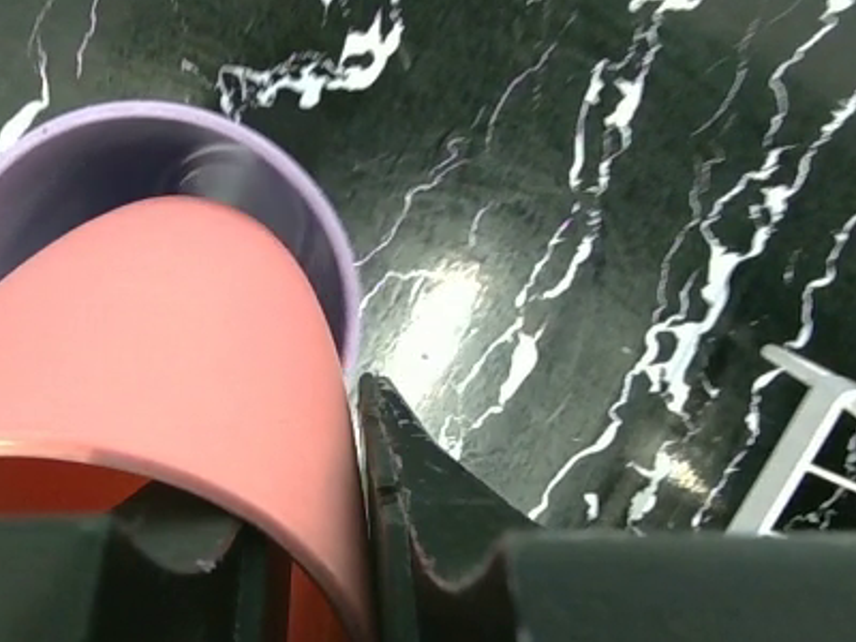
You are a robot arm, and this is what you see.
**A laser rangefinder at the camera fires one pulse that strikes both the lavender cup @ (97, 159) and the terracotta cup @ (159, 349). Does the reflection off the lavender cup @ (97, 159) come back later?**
yes

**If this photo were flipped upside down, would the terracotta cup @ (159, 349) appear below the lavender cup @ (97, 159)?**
no

